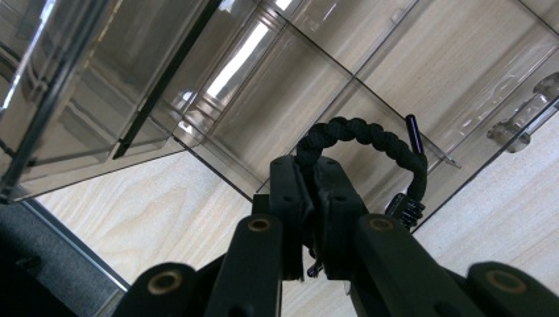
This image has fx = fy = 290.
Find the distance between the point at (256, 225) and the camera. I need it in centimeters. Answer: Approximately 7.3 cm
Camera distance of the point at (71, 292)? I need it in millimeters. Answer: Approximately 1058 mm
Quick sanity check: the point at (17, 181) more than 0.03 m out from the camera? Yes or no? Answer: Yes
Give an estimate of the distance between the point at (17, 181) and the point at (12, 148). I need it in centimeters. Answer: Approximately 0.8 cm
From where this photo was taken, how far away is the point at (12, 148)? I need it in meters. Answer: Approximately 0.067 m
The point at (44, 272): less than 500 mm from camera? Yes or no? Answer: No
